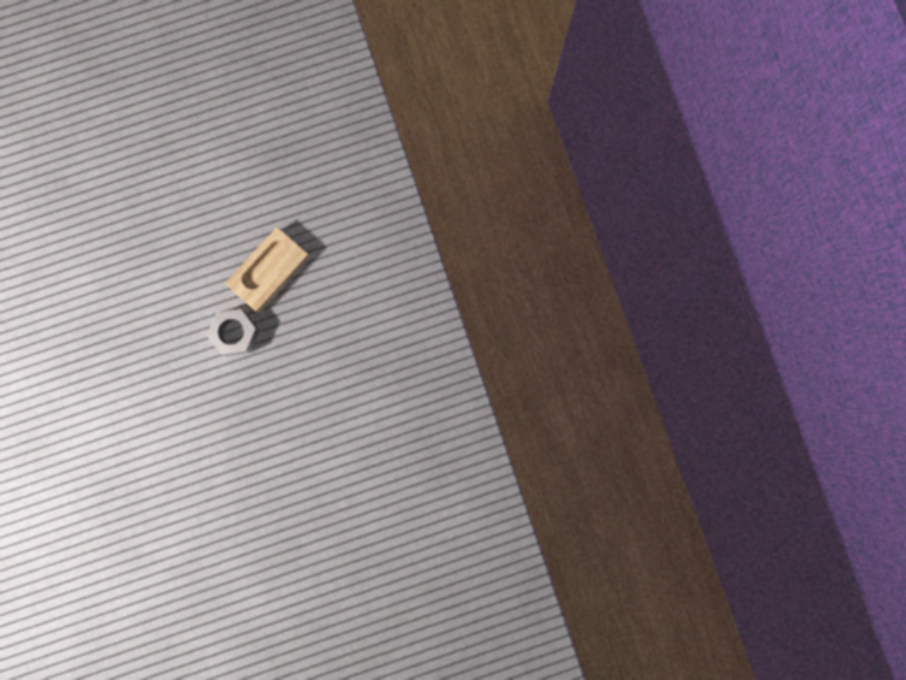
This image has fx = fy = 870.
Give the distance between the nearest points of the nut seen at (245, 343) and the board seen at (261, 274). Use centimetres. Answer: About 0.8 centimetres
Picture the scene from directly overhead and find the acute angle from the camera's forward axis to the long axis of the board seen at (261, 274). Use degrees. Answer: About 45°
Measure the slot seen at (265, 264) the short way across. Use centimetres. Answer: About 1.9 centimetres
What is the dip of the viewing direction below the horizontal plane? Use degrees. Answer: About 85°
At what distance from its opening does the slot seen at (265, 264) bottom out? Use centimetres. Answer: About 0.9 centimetres
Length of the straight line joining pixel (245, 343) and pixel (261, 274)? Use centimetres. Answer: About 6.8 centimetres
